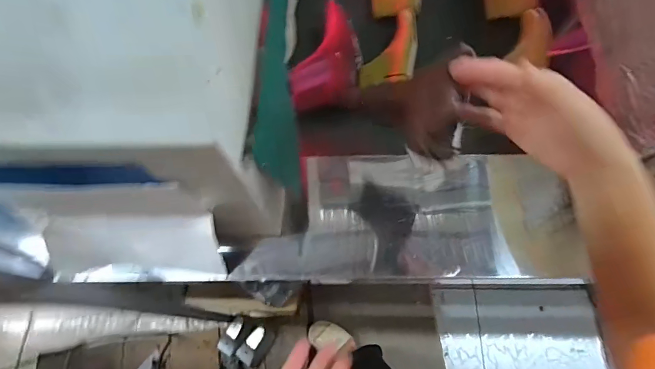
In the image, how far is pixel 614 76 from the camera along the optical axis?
61.8 centimetres

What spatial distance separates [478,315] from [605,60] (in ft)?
3.06

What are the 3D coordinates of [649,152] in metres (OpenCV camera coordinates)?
(0.480, -0.047, 0.566)

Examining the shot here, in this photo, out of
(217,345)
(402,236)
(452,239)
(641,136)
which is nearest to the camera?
(641,136)

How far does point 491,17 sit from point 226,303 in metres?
1.02

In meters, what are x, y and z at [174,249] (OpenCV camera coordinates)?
(-0.252, 0.108, 0.643)

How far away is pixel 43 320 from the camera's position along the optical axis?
1394mm

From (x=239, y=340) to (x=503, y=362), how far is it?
2.747 feet

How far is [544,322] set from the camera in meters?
1.25

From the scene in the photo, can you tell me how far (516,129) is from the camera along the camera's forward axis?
0.35 m

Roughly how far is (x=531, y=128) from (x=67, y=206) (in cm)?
59.1

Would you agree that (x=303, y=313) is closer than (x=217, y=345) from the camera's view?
No

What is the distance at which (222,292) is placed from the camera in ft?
3.56

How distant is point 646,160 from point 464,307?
0.87 metres

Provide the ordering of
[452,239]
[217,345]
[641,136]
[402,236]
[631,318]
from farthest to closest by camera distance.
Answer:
1. [452,239]
2. [217,345]
3. [402,236]
4. [641,136]
5. [631,318]

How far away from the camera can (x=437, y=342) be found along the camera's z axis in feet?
3.94

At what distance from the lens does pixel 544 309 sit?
1262 millimetres

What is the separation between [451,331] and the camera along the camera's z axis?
1286mm

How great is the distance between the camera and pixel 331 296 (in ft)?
4.35

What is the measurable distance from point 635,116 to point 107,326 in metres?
1.58

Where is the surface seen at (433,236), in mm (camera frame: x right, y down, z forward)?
(441, 218, 1608)

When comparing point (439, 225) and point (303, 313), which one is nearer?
point (303, 313)

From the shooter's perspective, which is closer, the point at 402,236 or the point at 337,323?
the point at 402,236
